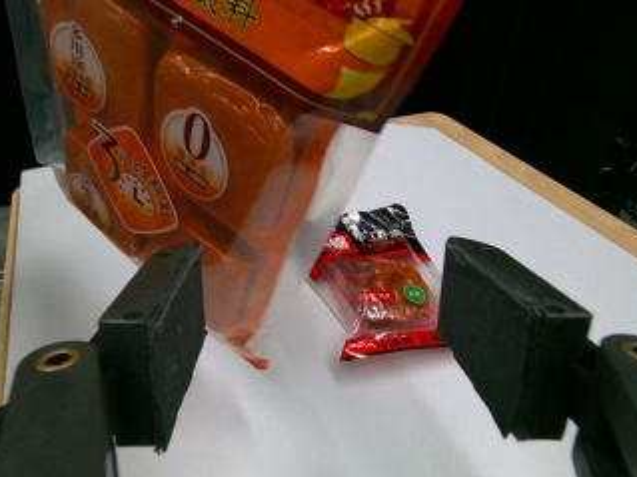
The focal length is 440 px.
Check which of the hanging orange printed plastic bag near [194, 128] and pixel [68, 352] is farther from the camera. Of the pair the hanging orange printed plastic bag near [194, 128] and pixel [68, 352], the one farther out is the hanging orange printed plastic bag near [194, 128].
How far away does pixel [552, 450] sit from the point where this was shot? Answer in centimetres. Relative to the camera, pixel [552, 450] sits at a depth of 26.0 centimetres.
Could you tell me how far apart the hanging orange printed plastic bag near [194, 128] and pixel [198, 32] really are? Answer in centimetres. The real-world distance between the hanging orange printed plastic bag near [194, 128] and pixel [198, 32] is approximately 3.0 centimetres.
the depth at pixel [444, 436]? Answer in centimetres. The z-distance from the camera to pixel [444, 436] is 26.1 centimetres.
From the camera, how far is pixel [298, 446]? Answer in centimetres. The distance from the camera to pixel [298, 446] is 24.9 centimetres.
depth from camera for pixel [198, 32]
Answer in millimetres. The range from the camera to pixel [198, 32] is 128 millimetres.
